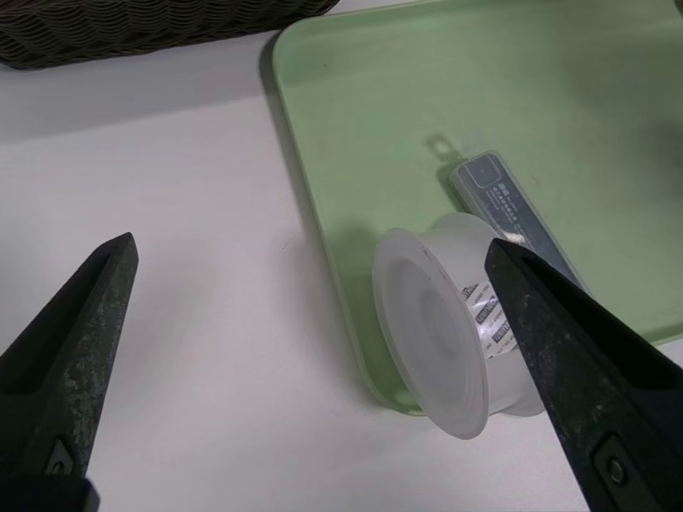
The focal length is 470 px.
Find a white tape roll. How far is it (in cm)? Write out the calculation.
Position in the image: (467, 365)
Endpoints: (424, 234), (480, 432)
Size in pixels = √((480 − 424)² + (432 − 234)²) = 206 px
Real size ≈ 8.8 cm
Depth = focal length × real size / size in pixels = 470 × 8.8 / 206 = 20.1 cm
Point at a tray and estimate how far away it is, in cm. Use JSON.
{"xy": [561, 82], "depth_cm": 34.0}
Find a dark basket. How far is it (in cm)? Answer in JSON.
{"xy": [36, 33], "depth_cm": 26.0}
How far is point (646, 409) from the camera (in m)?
0.070
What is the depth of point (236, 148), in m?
0.306
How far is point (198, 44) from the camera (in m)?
0.322
